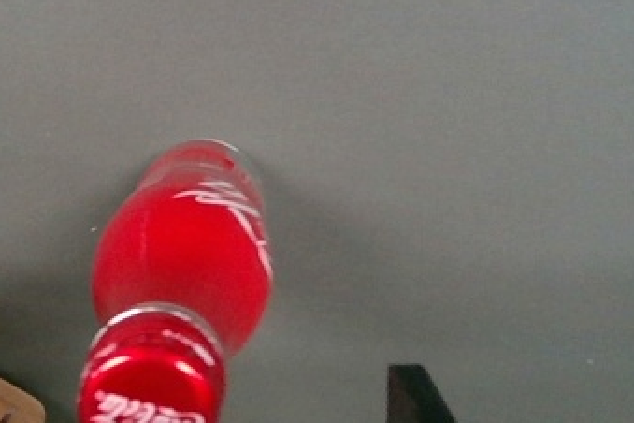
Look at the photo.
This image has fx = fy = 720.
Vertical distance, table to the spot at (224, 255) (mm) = 117
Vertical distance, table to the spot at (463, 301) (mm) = 0
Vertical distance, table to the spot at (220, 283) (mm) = 125
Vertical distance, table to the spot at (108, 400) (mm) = 170
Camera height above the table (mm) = 307
